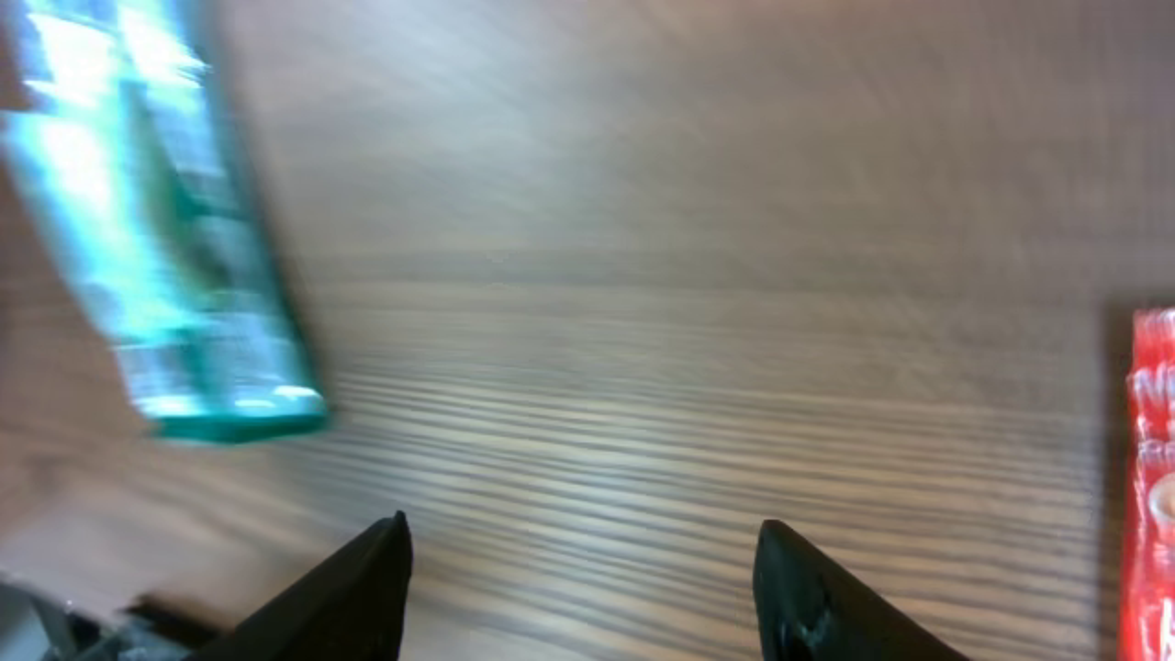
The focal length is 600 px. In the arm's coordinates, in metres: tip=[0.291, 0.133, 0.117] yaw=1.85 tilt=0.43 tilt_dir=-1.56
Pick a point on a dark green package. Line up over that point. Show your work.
Dark green package: pixel (123, 155)
Going straight down, the gripper lands at: (735, 323)
Error right in the image ≈ -0.273 m
Error up in the image ≈ 0.054 m
Image right, in the arm's axes = (cos(yaw), sin(yaw)) = (cos(1.85), sin(1.85)) = (-0.276, 0.961)
Image up, in the arm's axes = (-sin(yaw), cos(yaw)) = (-0.961, -0.276)
Move = error right × image right + error up × image up = -0.273 × (-0.276, 0.961) + 0.054 × (-0.961, -0.276) = (0.023, -0.277) m
New position = tip + move = (0.291, 0.133) + (0.023, -0.277) = (0.314, -0.144) m
Length of the move = √(0.023² + (-0.277)²) = 0.278 m
Lined up to begin with (within 0.02 m)? 0.278 ≥ 0.02, so no
